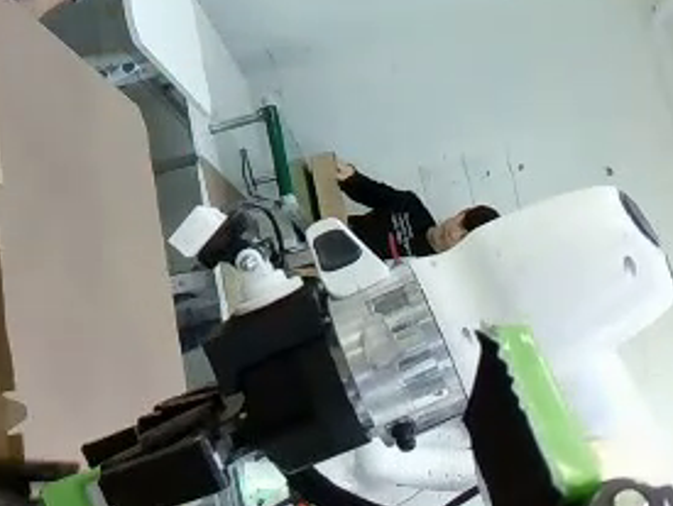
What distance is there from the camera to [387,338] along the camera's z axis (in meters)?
0.440

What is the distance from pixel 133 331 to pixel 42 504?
0.642 m

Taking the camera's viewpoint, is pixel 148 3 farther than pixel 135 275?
Yes

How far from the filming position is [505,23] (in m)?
3.988

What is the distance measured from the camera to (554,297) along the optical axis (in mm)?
441

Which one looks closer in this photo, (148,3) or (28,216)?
(28,216)

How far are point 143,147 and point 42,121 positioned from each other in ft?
1.279

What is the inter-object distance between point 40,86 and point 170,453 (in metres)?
0.593

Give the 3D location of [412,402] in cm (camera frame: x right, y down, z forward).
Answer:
(3.9, 7.5, 44.1)

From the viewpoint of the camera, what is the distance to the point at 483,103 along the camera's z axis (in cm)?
390.7

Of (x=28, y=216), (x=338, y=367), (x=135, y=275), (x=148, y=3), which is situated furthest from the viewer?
(x=148, y=3)

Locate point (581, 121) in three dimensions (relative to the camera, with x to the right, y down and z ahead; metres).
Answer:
(1.109, -0.562, 3.869)

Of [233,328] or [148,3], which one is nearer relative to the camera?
[233,328]

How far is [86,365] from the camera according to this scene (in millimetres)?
890

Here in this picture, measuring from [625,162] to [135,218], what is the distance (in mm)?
3086

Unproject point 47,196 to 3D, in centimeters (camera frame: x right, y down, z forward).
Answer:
(-29.1, -5.4, 86.5)

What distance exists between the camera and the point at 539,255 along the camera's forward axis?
444mm

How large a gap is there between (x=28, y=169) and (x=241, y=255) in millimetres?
440

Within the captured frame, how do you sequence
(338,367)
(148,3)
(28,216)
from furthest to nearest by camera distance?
1. (148,3)
2. (28,216)
3. (338,367)

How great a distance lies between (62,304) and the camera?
85.8 centimetres

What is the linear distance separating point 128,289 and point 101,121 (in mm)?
219

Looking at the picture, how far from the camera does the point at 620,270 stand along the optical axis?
441mm

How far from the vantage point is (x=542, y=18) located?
398.2 centimetres
